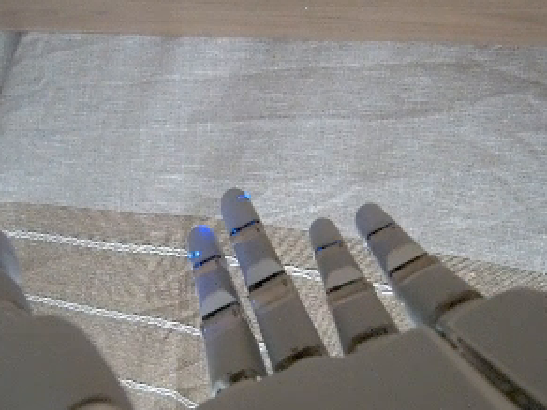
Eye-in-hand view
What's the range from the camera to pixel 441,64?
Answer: Roughly 20 inches
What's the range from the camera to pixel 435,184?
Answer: Roughly 20 inches
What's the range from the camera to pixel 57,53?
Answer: Roughly 27 inches
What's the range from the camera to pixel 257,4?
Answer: Roughly 18 inches
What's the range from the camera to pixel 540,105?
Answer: Roughly 19 inches
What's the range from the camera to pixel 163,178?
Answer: Roughly 25 inches
